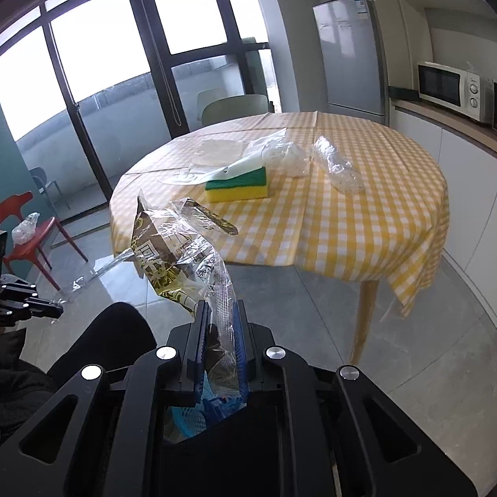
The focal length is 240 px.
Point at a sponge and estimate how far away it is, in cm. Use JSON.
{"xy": [252, 185], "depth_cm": 33.2}
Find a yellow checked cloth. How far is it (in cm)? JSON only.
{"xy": [388, 231], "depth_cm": 23.4}
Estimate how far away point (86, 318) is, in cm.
121.8
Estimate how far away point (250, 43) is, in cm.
157.4
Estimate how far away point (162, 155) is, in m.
0.644
